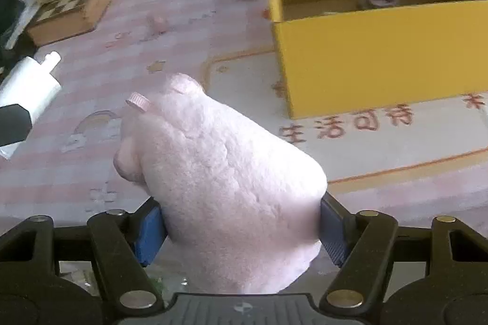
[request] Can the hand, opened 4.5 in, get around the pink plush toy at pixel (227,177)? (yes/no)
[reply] yes
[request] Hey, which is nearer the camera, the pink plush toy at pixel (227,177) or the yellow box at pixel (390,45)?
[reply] the pink plush toy
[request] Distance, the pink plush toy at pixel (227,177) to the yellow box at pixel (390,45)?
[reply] 220 mm
